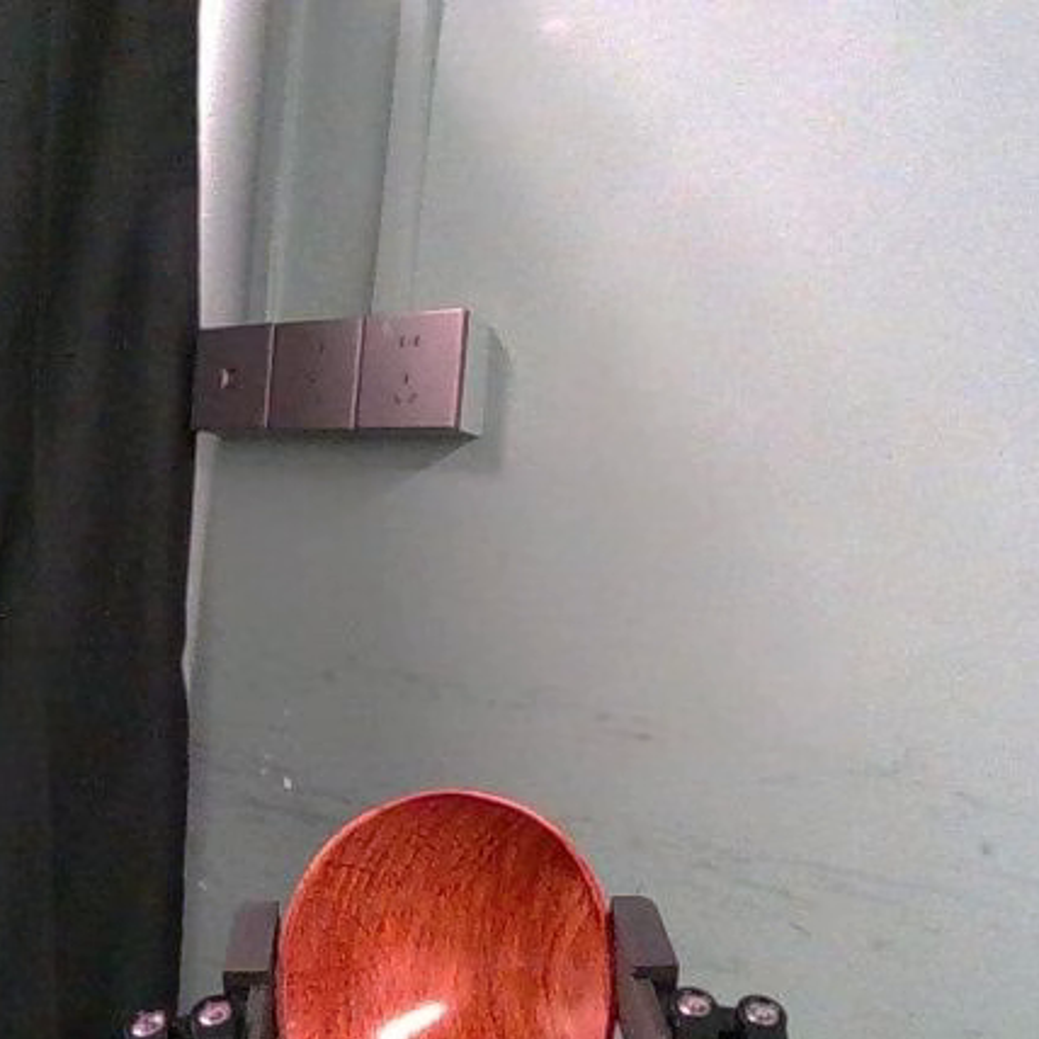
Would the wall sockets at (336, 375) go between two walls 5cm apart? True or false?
false

